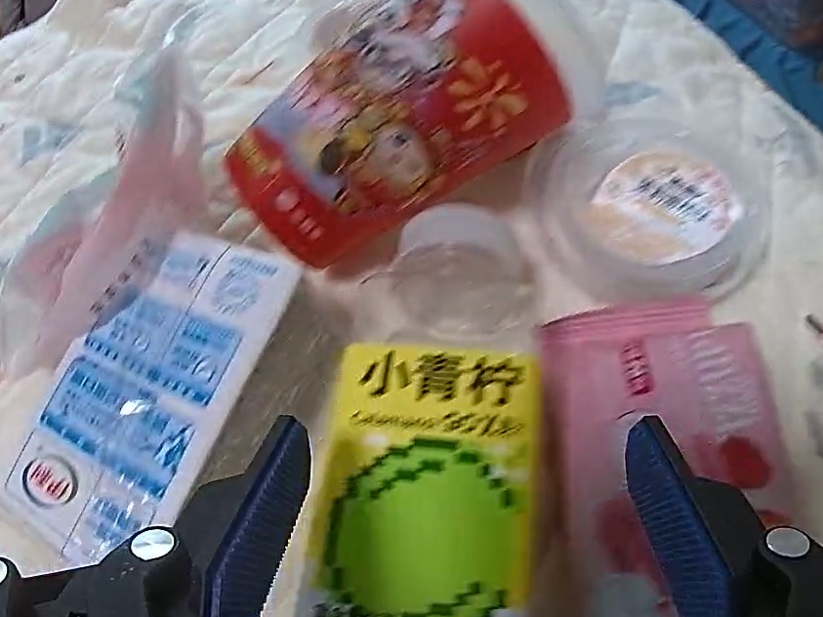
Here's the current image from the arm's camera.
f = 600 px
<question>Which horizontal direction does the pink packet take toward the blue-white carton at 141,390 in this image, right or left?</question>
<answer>Left.</answer>
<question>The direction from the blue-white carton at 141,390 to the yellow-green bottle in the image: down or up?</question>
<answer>Down.</answer>
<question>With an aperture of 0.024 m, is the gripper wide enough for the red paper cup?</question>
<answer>No.</answer>
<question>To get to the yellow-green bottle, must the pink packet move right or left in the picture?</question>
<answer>Left.</answer>
